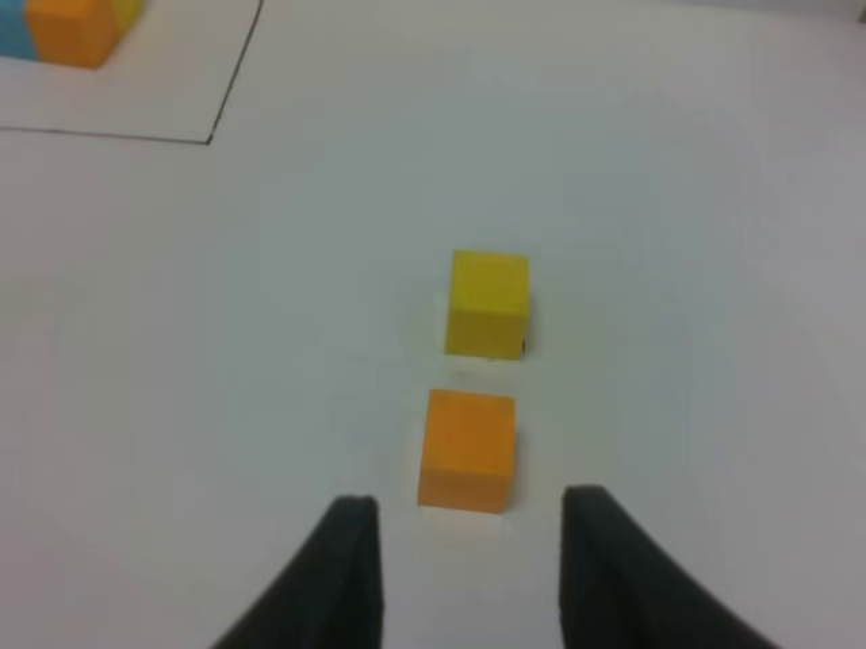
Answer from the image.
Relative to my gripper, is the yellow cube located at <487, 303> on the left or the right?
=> Right
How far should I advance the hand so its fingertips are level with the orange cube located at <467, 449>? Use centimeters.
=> Approximately 20.4 centimeters
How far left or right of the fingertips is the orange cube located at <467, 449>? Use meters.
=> Right: 0.017 meters
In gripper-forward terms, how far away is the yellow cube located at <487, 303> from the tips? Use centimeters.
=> Approximately 27.5 centimeters
